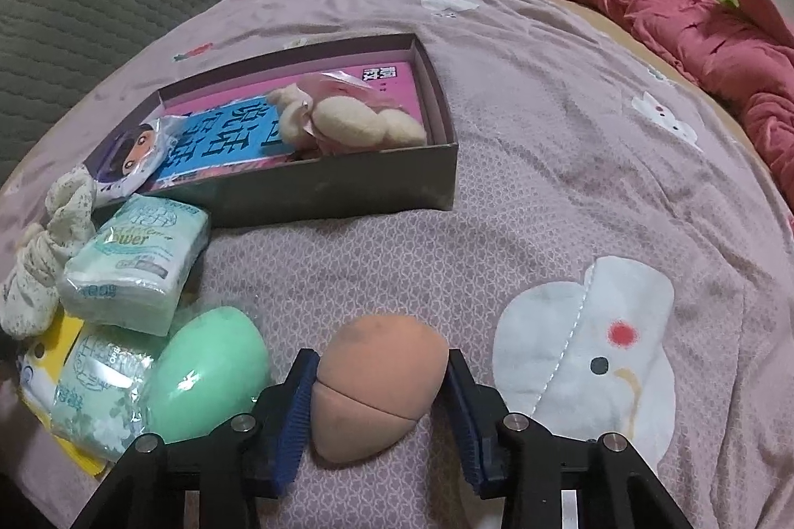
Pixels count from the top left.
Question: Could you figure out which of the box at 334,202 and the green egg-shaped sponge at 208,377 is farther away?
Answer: The box.

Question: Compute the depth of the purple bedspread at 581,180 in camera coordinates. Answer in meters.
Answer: ~0.178 meters.

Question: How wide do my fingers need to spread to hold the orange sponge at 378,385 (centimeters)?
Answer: ~3.7 centimeters.

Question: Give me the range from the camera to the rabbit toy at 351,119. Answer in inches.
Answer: ~4.9 inches.

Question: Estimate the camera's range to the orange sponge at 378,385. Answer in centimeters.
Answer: ~9.4 centimeters.

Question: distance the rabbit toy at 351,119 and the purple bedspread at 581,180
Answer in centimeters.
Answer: ~14.5 centimeters.

